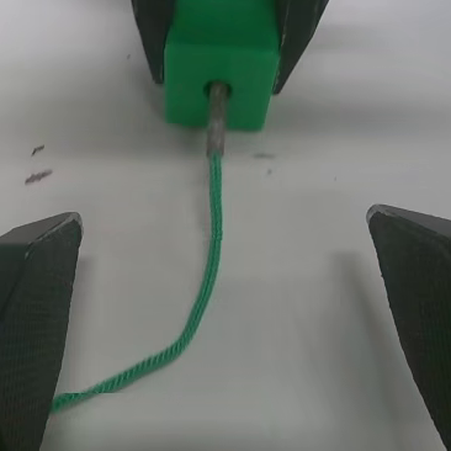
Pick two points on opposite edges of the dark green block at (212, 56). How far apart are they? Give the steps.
Real size ~ 2.8 cm
Opposite edges: (165, 53), (279, 61)
Apparent size = sqrt((279 - 165)**2 + (61 - 53)**2) = 114 px
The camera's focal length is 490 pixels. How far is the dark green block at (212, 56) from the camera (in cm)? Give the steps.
Distance from the camera = focal length * real size / apparent size = 490 * 2.8 / 114 = 12.0 cm
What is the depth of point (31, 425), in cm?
7.3
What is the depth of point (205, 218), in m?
0.121
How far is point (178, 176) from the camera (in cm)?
13.0
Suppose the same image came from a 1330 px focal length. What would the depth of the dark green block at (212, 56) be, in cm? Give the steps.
Distance from the camera = focal length * real size / apparent size = 1330 * 2.8 / 114 = 32.7 cm
